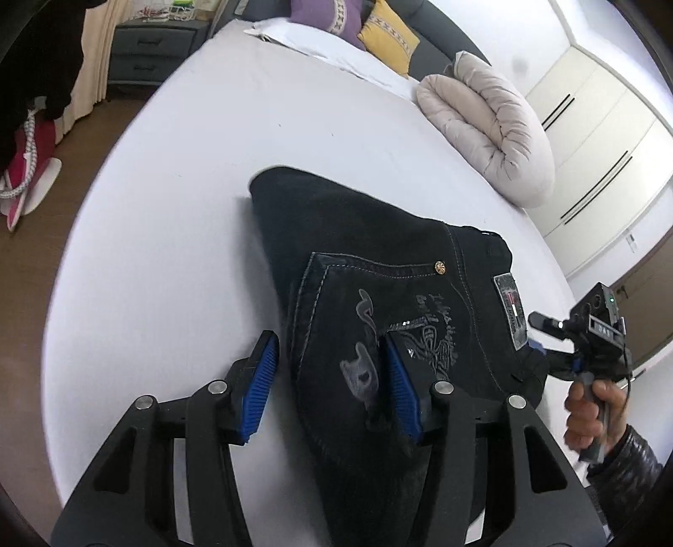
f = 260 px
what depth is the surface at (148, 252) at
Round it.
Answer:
Along the camera's viewing axis, the surface at (148, 252) is 15 cm out.
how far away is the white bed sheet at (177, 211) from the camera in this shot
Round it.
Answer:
Seen from the camera, the white bed sheet at (177, 211) lies at a depth of 17 cm.
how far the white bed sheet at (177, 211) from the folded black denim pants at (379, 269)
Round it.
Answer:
The estimated distance from the folded black denim pants at (379, 269) to the white bed sheet at (177, 211) is 16 cm.
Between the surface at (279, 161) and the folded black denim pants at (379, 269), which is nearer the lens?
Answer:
Between the folded black denim pants at (379, 269) and the surface at (279, 161), the one closer to the camera is the folded black denim pants at (379, 269).
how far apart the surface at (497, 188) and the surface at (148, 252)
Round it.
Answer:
The direct distance between the surface at (497, 188) and the surface at (148, 252) works out to 108 cm.
